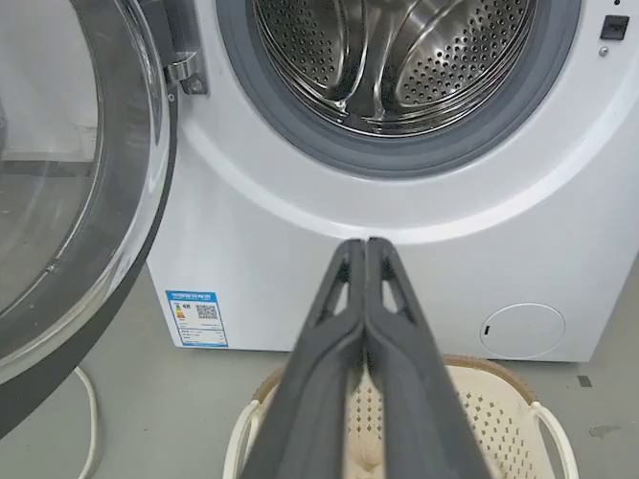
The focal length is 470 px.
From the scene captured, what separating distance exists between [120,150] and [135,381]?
468mm

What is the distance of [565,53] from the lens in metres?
0.419

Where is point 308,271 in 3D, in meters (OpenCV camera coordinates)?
(-0.015, 0.041, 0.597)

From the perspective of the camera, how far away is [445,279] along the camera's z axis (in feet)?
1.890

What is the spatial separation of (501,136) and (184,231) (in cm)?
38.3

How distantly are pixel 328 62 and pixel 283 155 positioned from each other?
1.178ft

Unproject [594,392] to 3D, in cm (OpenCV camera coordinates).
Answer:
(39.4, 22.2, 63.3)

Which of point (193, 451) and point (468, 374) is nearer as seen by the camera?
point (468, 374)

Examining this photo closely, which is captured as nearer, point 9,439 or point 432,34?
point 9,439

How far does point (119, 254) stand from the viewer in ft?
1.106

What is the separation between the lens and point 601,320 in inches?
23.05

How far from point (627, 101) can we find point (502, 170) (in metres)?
0.139

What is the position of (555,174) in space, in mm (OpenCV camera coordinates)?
(257, -71, 484)

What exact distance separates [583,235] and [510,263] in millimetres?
91

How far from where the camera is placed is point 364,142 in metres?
0.528

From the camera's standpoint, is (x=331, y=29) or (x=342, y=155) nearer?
(x=342, y=155)

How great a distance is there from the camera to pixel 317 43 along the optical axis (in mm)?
797

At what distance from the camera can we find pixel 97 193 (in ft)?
1.168

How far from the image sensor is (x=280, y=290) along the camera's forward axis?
0.624 metres

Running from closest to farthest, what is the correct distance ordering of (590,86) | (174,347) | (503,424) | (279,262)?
(590,86) → (503,424) → (279,262) → (174,347)

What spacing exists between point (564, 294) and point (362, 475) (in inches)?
13.17

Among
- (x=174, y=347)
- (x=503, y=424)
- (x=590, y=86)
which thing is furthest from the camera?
(x=174, y=347)

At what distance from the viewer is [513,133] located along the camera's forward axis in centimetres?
47.7
